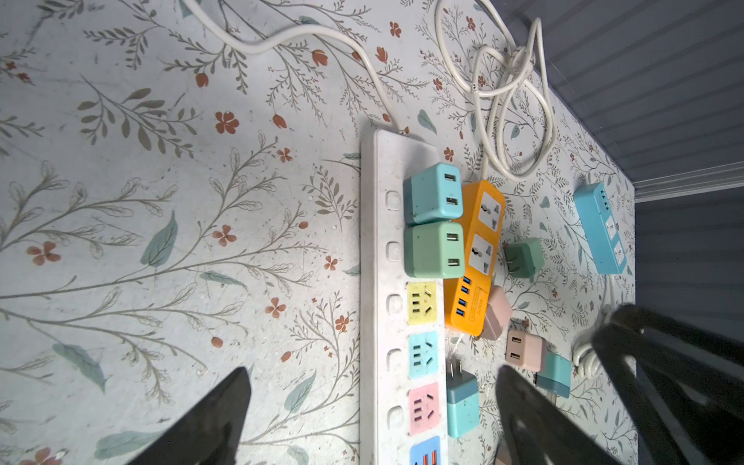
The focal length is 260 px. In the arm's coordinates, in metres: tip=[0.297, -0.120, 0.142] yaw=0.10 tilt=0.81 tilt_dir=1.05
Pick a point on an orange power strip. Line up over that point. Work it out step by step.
Orange power strip: pixel (484, 202)
Where the gripper would land: (286, 324)
Error right in the image ≈ 0.205 m
Error up in the image ≈ 0.111 m
Image right, in the arm's axes = (cos(yaw), sin(yaw)) = (cos(0.10), sin(0.10)) = (0.995, 0.100)
Image up, in the arm's axes = (-sin(yaw), cos(yaw)) = (-0.100, 0.995)
Move = error right * image right + error up * image up = 0.205 * (0.995, 0.100) + 0.111 * (-0.100, 0.995) = (0.193, 0.131) m
New position = tip + move = (0.297, -0.120) + (0.193, 0.131) = (0.490, 0.011) m
Distance to move = sqrt(0.193^2 + 0.131^2) = 0.233 m
Lined up before the move (within 0.02 m)? 0.233 >= 0.02, so no
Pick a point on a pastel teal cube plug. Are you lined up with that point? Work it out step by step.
Pastel teal cube plug: pixel (435, 241)
Where the gripper would land: (286, 324)
Error right in the image ≈ 0.089 m
Error up in the image ≈ 0.058 m
Image right, in the arm's axes = (cos(yaw), sin(yaw)) = (cos(0.10), sin(0.10)) = (0.995, 0.100)
Image up, in the arm's axes = (-sin(yaw), cos(yaw)) = (-0.100, 0.995)
Move = error right * image right + error up * image up = 0.089 * (0.995, 0.100) + 0.058 * (-0.100, 0.995) = (0.083, 0.067) m
New position = tip + move = (0.297, -0.120) + (0.083, 0.067) = (0.380, -0.053) m
Distance to move = sqrt(0.083^2 + 0.067^2) = 0.107 m
Lined up (within 0.02 m)? 0.107 >= 0.02, so no
